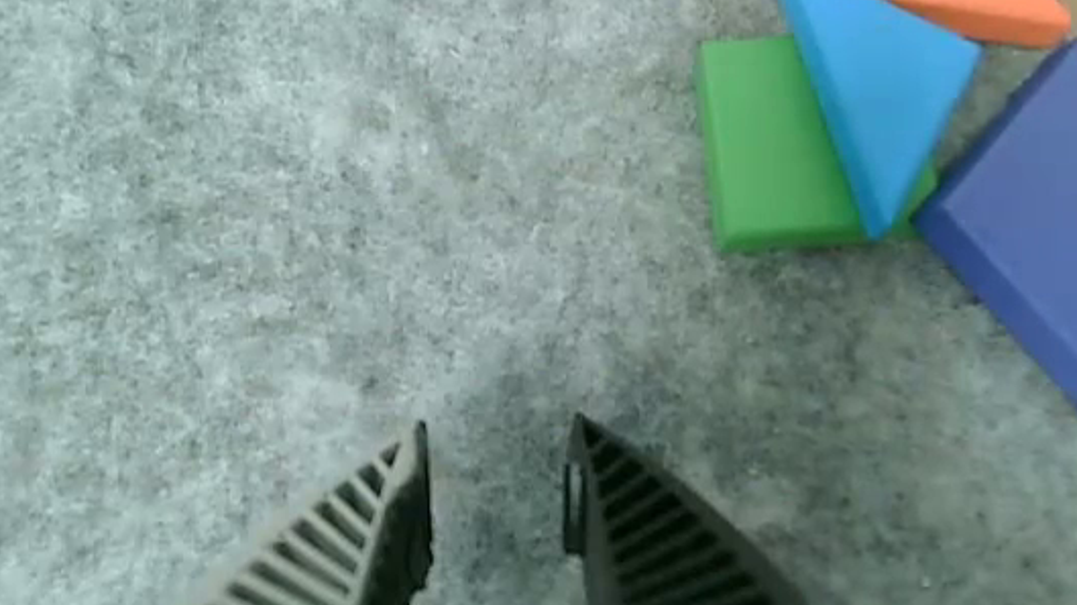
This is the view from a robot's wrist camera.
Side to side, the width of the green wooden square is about 1.8 cm.
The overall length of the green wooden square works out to 3.4 cm.
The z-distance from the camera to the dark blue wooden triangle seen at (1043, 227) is 14.1 cm.
